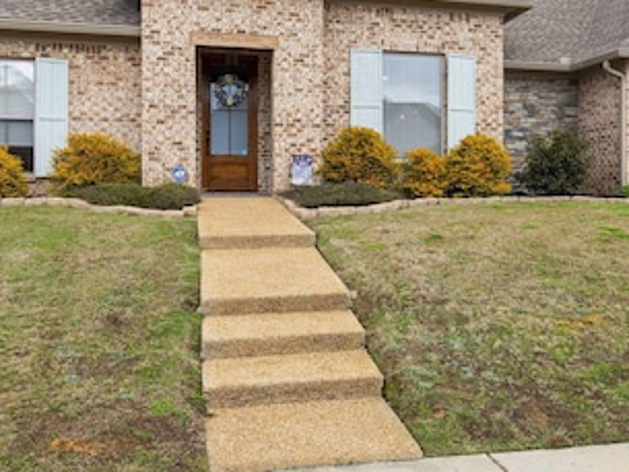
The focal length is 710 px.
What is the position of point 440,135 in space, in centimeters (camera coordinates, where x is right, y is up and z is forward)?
(243, 194, 1336)

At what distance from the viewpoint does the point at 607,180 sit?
14.2 m

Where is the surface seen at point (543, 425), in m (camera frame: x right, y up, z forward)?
(1.54, -1.27, 4.71)

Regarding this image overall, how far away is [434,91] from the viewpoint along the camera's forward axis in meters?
13.3

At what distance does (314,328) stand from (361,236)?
3.00 meters

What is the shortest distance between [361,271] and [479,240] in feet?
6.56

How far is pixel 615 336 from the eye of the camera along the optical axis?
231 inches

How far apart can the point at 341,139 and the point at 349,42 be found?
6.57 feet

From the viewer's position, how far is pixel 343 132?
12456 mm

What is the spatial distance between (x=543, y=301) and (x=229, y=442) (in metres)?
3.39

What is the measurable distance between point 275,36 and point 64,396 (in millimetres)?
8565

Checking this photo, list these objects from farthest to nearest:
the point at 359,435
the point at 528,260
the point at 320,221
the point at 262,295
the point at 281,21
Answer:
1. the point at 281,21
2. the point at 320,221
3. the point at 528,260
4. the point at 262,295
5. the point at 359,435

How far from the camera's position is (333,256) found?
8.08 m

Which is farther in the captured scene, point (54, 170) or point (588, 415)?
point (54, 170)

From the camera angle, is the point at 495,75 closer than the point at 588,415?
No

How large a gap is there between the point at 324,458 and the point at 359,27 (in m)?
10.1

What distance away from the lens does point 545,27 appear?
51.0 ft

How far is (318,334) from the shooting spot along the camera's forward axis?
591 centimetres

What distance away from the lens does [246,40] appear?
1229cm

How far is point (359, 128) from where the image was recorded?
1250 centimetres

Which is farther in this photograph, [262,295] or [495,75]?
[495,75]

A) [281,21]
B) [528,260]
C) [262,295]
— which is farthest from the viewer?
[281,21]

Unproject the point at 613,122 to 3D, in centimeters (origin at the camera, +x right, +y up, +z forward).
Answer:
(616, 233, 1388)
